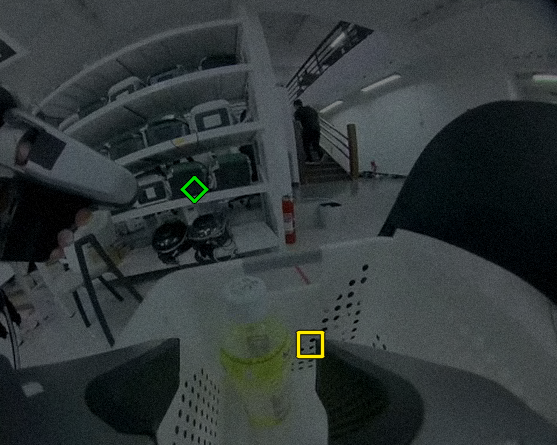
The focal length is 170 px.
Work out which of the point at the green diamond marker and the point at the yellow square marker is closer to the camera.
The point at the yellow square marker
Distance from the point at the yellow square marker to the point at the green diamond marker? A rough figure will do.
1248 millimeters
